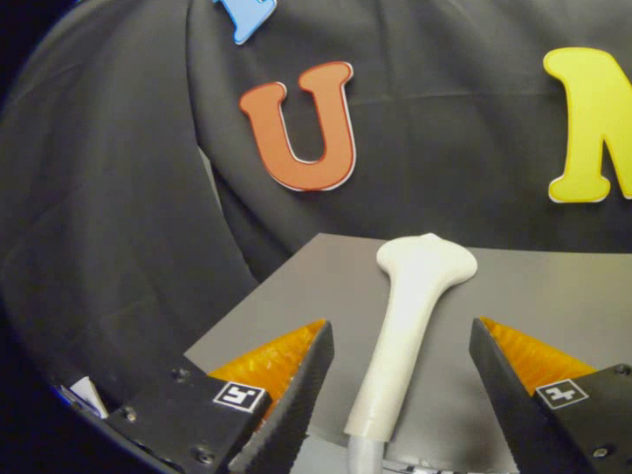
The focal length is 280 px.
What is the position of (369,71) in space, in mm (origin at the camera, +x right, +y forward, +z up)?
(72, 410, 334)

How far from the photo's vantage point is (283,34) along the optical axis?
44.3cm

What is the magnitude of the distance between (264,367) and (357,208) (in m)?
0.494

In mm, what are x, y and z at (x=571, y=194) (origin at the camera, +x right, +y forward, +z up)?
(403, 309, 73)

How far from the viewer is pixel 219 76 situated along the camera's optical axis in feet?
1.843

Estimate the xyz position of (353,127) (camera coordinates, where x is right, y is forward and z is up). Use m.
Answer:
(0.061, 0.485, 0.231)

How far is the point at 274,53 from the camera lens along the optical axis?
1.570 ft

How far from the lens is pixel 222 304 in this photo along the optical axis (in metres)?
0.775

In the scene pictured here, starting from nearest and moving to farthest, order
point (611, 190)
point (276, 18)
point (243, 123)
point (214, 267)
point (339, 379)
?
point (339, 379) < point (611, 190) < point (276, 18) < point (243, 123) < point (214, 267)

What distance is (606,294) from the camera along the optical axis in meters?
0.147

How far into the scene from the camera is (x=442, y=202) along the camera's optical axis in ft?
1.524

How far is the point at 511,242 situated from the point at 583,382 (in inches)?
18.16

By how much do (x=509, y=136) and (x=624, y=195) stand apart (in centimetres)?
24.8

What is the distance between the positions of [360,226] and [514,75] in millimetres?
446

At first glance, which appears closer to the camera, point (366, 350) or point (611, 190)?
point (366, 350)

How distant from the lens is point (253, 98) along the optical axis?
0.556 metres

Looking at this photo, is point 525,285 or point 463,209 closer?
point 525,285

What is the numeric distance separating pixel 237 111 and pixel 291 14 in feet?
0.945

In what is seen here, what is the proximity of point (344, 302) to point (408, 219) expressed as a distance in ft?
1.026

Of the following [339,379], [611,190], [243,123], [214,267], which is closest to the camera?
[339,379]

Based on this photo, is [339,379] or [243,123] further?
[243,123]

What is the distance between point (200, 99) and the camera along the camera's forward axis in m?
0.593

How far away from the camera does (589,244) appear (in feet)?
1.076
